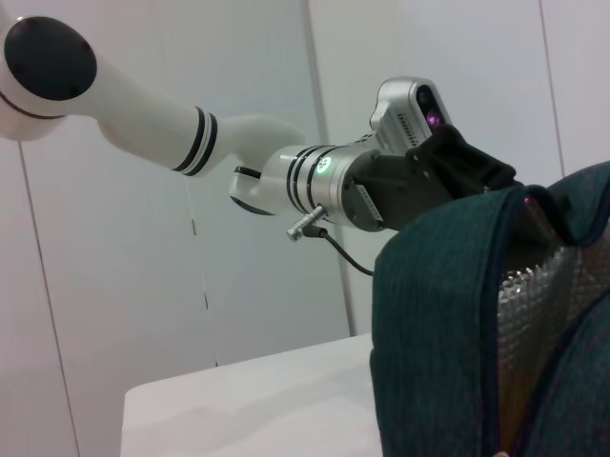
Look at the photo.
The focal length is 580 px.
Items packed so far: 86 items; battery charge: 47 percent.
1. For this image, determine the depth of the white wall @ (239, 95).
Its depth is about 135.4cm.
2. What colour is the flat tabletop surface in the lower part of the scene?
White
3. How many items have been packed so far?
86 items
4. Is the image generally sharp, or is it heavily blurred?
The image is somewhat soft and grainy, but it is not heavily blurred.
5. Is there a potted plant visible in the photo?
No, there is no potted plant visible in the photo.
